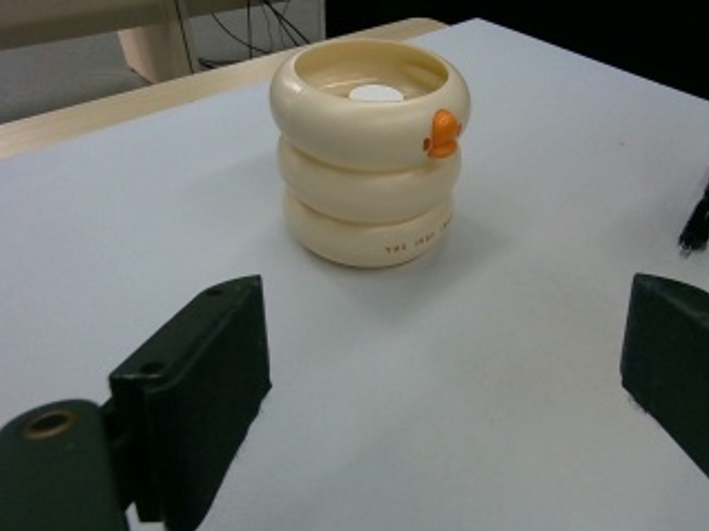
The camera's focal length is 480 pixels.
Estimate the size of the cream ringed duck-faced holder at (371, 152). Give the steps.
Physical size ≈ 12.8 cm
Opposite edges: (370, 39), (370, 266)
Size in the image = 266 - 39 = 227 px
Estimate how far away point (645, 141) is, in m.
0.416
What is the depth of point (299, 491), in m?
0.186
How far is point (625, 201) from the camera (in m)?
0.348
